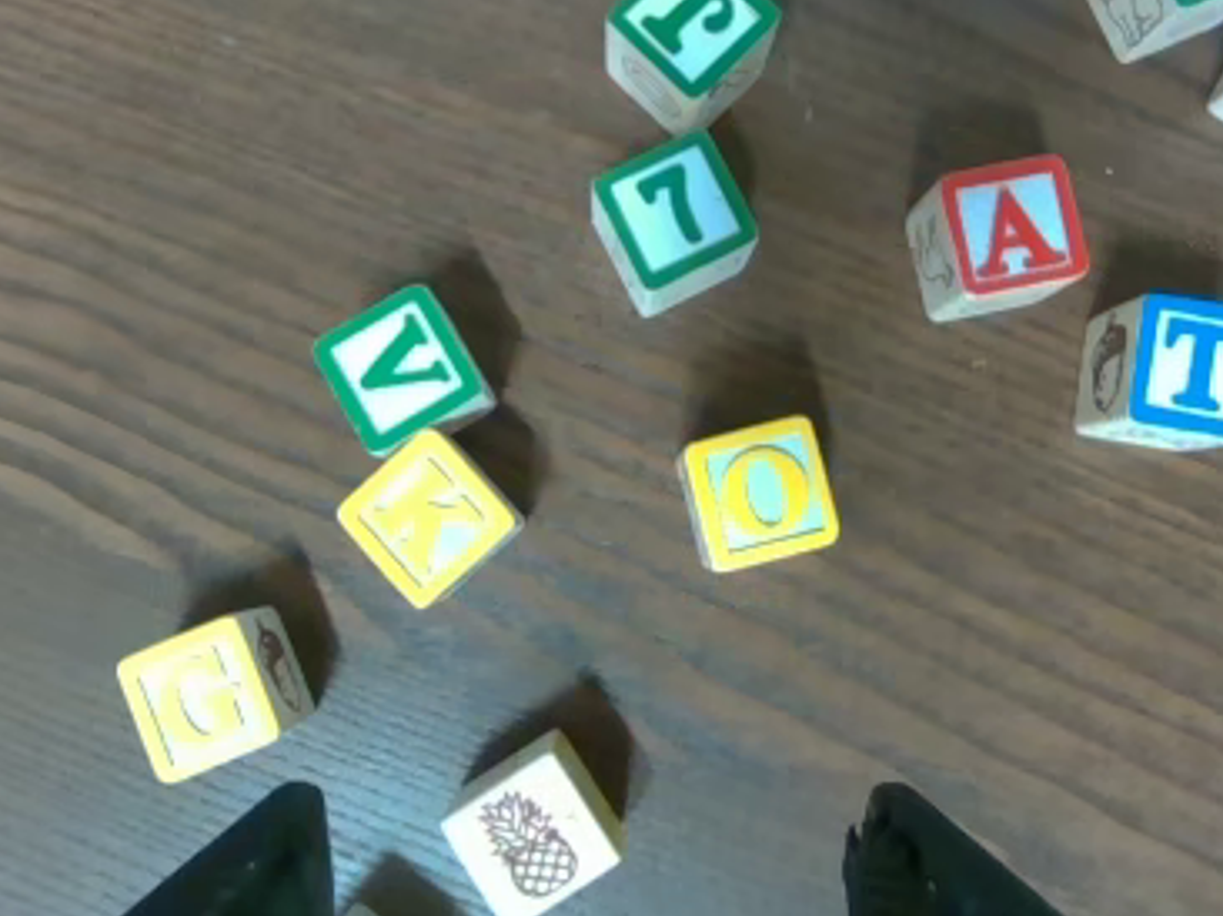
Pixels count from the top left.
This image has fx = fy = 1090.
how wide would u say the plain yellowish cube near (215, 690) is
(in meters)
0.037m

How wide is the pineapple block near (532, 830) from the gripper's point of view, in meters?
0.034m

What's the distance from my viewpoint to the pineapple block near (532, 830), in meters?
0.240m

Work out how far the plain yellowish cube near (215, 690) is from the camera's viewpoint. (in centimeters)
24.3cm

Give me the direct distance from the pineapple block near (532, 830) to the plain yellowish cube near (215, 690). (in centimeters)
7.8cm

